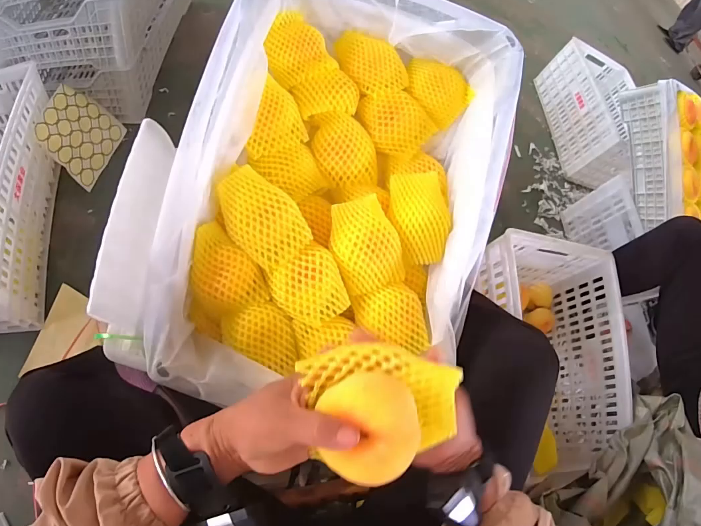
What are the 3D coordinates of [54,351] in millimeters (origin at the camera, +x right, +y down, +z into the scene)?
(-548, 149, 590)

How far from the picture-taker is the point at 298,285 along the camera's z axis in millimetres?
462

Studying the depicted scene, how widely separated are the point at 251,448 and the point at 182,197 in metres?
0.279

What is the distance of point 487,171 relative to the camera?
487 millimetres

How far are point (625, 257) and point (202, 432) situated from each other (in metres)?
0.899

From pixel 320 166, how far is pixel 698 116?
3.275 ft

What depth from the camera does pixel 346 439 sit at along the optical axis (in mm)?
231

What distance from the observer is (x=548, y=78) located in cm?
120.5

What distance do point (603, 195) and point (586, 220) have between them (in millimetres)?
119

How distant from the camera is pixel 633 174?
2.876 ft

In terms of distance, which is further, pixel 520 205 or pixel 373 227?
pixel 520 205

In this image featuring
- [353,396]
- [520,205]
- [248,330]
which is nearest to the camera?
[353,396]

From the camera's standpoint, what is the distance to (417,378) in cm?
27.1

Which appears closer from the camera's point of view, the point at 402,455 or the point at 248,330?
the point at 402,455

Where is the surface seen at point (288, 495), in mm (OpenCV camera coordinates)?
(-87, 313, 481)

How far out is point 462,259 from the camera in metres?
0.489

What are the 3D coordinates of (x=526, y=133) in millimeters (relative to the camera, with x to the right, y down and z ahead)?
(549, -419, 1158)

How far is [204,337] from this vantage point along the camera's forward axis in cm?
46.5

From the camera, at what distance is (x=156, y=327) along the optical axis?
1.278 ft

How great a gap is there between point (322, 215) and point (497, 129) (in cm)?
25.4

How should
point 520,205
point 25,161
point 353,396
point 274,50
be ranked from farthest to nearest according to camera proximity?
point 520,205, point 25,161, point 274,50, point 353,396

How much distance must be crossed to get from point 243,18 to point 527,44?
1528mm
